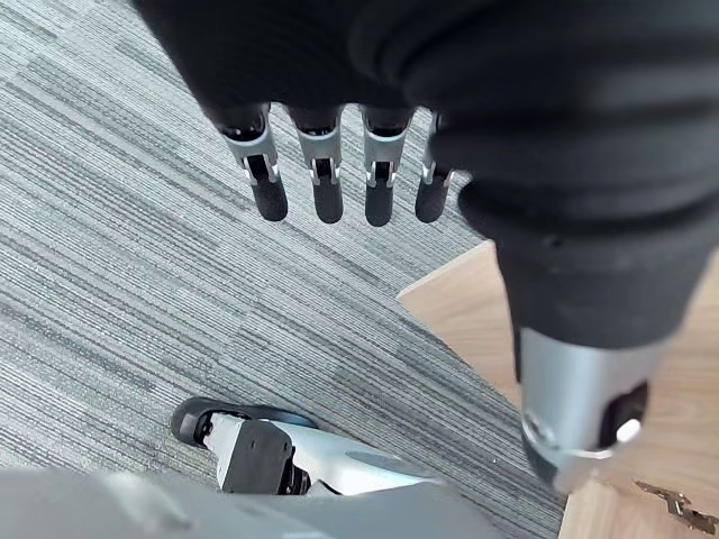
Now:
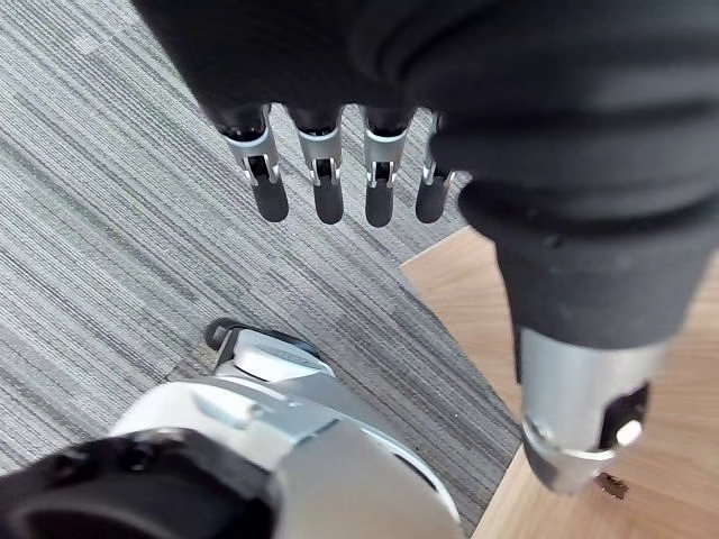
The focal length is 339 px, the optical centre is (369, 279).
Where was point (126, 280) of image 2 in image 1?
[59, 380]
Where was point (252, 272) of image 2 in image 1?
[218, 337]
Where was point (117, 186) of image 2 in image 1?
[32, 264]
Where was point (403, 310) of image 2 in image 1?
[409, 345]
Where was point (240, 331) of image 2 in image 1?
[214, 418]
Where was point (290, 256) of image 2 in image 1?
[263, 308]
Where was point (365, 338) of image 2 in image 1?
[371, 390]
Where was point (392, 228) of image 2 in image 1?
[379, 251]
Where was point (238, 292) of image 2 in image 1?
[205, 366]
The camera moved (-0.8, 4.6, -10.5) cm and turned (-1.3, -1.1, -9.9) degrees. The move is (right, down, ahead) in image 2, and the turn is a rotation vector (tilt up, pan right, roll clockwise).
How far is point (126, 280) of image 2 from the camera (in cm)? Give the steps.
Match in image 1: (59, 380)
Lens distortion: small
With the camera's turn undone = (59, 380) rotated by (1.3, 1.1, 9.9) degrees = (60, 317)
Disparity in x = 60 - 126 = -66 px
Pixels from centre = 60 - 369 = -309 px
Depth = (focal length × move right - pixels from centre × move ahead) / disparity = (339 × (-0.8) - (-309) × (-10.5)) / (-66) = (-271.2 - 3244.5) / (-66) = -3515.7 / (-66) = 53.3 cm
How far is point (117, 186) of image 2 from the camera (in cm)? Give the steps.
Match in image 1: (32, 264)
Lens distortion: small
With the camera's turn undone = (32, 264) rotated by (1.3, 1.1, 9.9) degrees = (52, 200)
Disparity in x = 52 - 117 = -65 px
Pixels from centre = 52 - 369 = -317 px
Depth = (focal length × move right - pixels from centre × move ahead) / disparity = (339 × (-0.8) - (-317) × (-10.5)) / (-65) = (-271.2 - 3328.5) / (-65) = -3599.7 / (-65) = 55.4 cm
